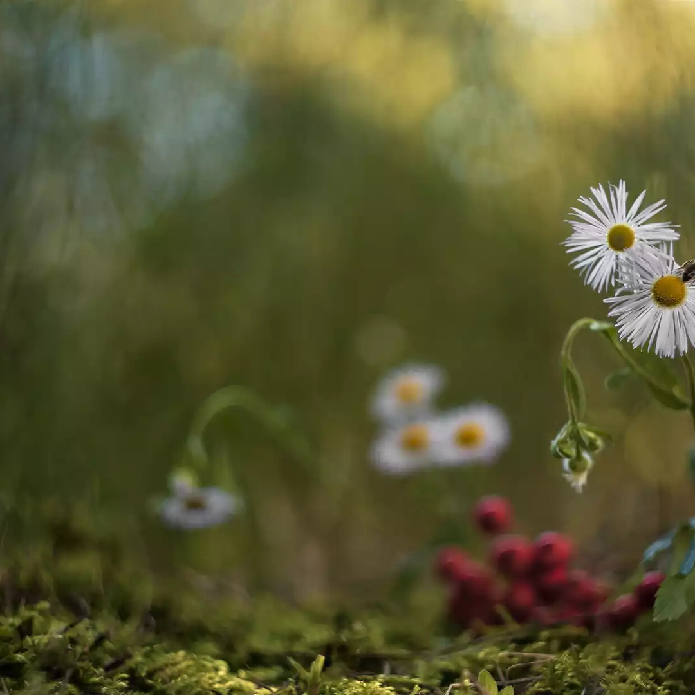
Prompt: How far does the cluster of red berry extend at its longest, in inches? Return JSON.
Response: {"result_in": 1.6}

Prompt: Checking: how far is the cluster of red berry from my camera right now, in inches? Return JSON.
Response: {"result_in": 6.8}

